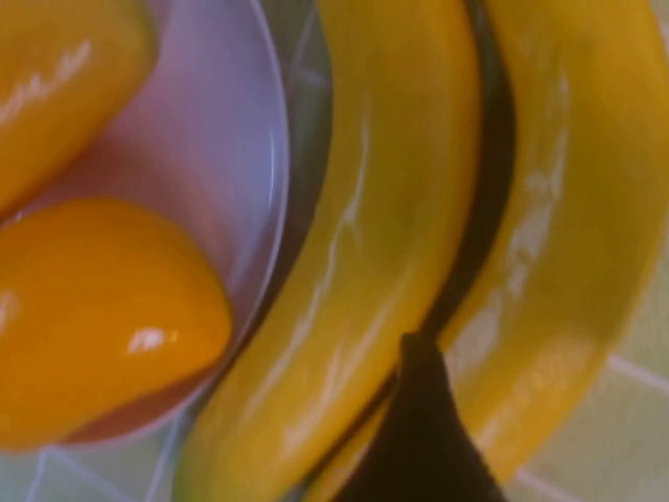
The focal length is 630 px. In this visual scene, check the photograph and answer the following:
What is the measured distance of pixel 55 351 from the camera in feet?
0.62

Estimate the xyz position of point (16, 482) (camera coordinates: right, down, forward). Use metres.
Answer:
(-0.142, 0.098, 0.287)

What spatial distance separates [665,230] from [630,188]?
1.4 cm

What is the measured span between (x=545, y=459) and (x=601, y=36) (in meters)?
0.12

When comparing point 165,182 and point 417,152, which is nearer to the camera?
point 417,152

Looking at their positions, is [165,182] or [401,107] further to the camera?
[165,182]

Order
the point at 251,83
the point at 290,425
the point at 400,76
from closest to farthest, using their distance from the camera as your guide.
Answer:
the point at 400,76 → the point at 290,425 → the point at 251,83

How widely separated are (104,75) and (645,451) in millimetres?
198

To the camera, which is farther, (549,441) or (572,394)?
(549,441)

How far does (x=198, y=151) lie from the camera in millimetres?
236

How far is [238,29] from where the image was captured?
8.81 inches

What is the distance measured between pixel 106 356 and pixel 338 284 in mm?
73

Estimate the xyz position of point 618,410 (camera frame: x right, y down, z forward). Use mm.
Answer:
(83, 42, 185)

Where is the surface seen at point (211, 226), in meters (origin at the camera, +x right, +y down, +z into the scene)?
(-0.045, -0.014, 0.235)

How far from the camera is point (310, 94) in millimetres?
214

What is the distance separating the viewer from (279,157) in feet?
0.72

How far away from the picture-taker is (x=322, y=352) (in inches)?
7.17

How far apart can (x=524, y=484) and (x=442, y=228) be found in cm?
8.8

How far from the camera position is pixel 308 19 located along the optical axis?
0.21 m

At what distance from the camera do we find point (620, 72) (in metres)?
0.15

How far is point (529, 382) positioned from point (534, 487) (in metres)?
0.05

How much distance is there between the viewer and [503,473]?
17.8cm

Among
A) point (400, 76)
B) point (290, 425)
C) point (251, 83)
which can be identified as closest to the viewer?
point (400, 76)
